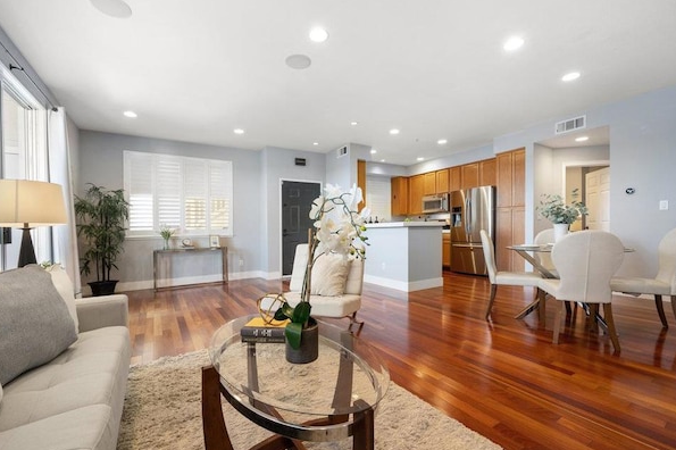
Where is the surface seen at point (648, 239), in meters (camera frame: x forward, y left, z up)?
(3.84, -3.93, -0.18)

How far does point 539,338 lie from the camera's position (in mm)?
2652

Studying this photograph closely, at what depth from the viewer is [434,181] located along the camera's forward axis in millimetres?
7212

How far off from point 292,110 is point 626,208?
15.3 ft

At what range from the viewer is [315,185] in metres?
6.29

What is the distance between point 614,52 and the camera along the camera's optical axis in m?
2.84

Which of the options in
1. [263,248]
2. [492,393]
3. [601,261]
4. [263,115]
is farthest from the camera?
[263,248]

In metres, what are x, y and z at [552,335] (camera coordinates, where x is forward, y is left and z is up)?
(2.70, -1.93, -1.00)

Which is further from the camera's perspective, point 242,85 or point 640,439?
point 242,85

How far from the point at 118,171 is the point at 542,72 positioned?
19.9ft

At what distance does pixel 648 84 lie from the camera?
3549 millimetres

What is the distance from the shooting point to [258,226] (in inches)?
238

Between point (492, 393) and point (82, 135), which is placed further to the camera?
point (82, 135)

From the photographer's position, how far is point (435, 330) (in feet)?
9.47

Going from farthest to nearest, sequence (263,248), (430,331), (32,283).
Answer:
(263,248) → (430,331) → (32,283)

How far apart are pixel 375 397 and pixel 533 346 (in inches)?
83.9

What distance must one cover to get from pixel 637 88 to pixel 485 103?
168cm

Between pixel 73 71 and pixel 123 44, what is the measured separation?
35.2 inches

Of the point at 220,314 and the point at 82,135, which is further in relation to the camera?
the point at 82,135

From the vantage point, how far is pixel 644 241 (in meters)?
3.87

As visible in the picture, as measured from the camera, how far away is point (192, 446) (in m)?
1.33

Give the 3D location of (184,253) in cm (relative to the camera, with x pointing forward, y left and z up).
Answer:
(525, 280, -53)

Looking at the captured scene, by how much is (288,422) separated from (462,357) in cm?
182
